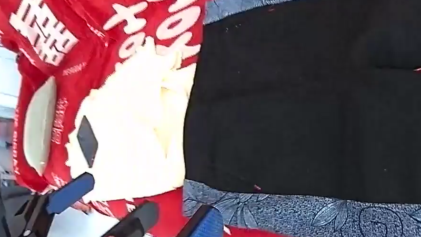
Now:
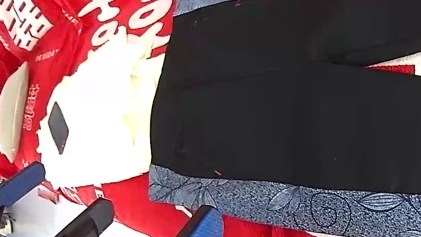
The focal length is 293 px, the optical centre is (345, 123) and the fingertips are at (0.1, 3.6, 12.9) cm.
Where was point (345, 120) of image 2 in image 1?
[394, 128]
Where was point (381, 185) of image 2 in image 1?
out of view
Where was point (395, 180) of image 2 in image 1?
out of view
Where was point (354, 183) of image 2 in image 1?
[405, 195]
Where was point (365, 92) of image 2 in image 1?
[413, 97]
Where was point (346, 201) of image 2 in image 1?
[397, 215]
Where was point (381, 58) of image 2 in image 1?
out of view
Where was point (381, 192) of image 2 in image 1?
out of view
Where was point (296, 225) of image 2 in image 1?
out of view
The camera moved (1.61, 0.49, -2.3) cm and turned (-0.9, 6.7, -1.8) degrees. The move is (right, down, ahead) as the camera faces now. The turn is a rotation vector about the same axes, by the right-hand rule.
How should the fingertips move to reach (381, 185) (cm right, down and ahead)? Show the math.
Same point in image 1: out of view, so can't triangulate
Depth by eye ≈ 32.1 cm
Right of the camera = (x - centre x) × depth / focal length = (381 - 345) × 32.1 / 293 = 3.9 cm
Down from the camera = (y - centre y) × depth / focal length = (185 - 123) × 32.1 / 293 = 6.8 cm
From the fingertips = (right, down, depth) - fingertips = (3.9, 6.8, 32.1) - (0.1, 3.6, 12.9) = (3.8, 3.2, 19.2) cm
Would closing now pinch that exact spot? no
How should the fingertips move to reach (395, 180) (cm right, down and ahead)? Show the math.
Same point in image 1: out of view, so can't triangulate
Depth by eye ≈ 31.8 cm
Right of the camera ≈ 5.6 cm
Down from the camera ≈ 6.3 cm
From the fingertips = (right, down, depth) - fingertips = (5.6, 6.3, 31.8) - (0.1, 3.6, 12.9) = (5.5, 2.7, 18.9) cm
Would closing now pinch that exact spot? no
